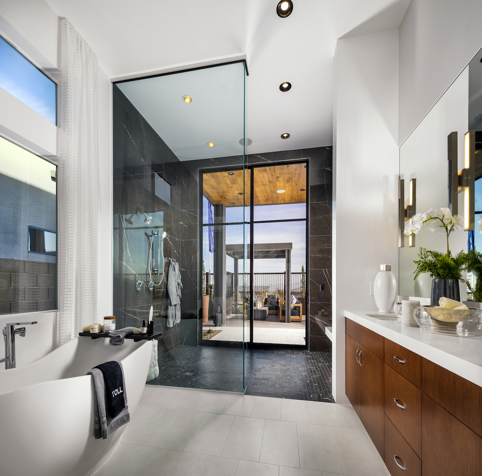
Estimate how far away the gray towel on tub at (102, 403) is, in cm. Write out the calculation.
Edges: (96, 367), (104, 438)
Actual size ≈ 36.3 cm
Size in pixels = √((104 − 96)² + (438 − 367)²) = 71 px
Focal length ≈ 280 px
Depth = focal length × actual size / size in pixels = 280 × 36.3 / 71 = 143.2 cm
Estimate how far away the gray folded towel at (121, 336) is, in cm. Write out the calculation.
Edges: (108, 335), (133, 329)
Actual size ≈ 19.1 cm
Size in pixels = √((133 − 108)² + (335 − 329)²) = 26 px
Depth = focal length × actual size / size in pixels = 280 × 19.1 / 26 = 205.7 cm
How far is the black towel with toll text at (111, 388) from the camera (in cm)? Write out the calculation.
Edges: (106, 362), (121, 411)
Actual size ≈ 27.8 cm
Size in pixels = √((121 − 106)² + (411 − 362)²) = 51 px
Depth = focal length × actual size / size in pixels = 280 × 27.8 / 51 = 152.6 cm
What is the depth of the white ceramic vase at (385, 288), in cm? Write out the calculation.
Edges: (385, 264), (385, 313)
Actual size ≈ 38.9 cm
Size in pixels = 313 − 264 = 49 px
Depth = focal length × actual size / size in pixels = 280 × 38.9 / 49 = 222.3 cm
